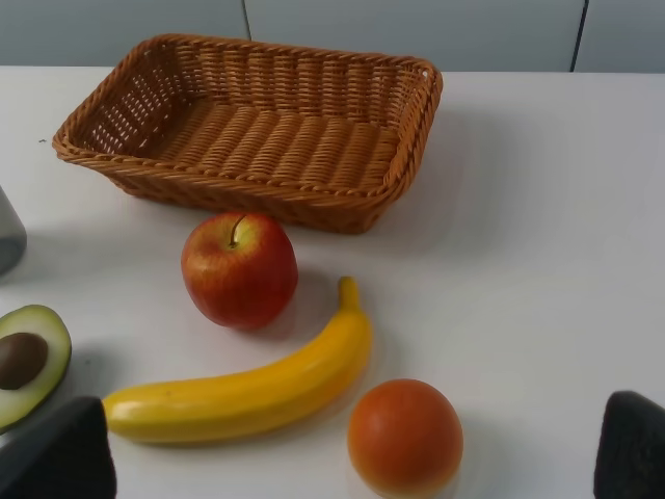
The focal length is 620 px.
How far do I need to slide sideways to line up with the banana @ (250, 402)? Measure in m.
left: 0.051 m
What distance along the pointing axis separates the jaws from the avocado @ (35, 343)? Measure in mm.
~258 mm
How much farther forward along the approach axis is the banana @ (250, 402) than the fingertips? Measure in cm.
~21.3 cm
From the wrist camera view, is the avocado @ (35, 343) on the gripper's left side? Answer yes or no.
yes
